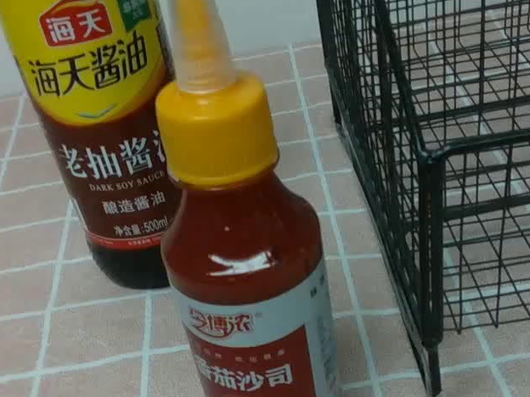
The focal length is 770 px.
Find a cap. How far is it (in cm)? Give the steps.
Position in the image: (215, 121)
Endpoints: (158, 95), (252, 74)
Span in pixels = √((252 - 158)² + (95 - 74)²) = 96 px
Real span ≈ 2.6 cm
Distance = focal length × real span / span in pixels = 770 × 2.6 / 96 = 20.9 cm
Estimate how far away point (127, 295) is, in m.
0.378
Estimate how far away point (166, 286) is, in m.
0.378
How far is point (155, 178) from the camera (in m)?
0.332
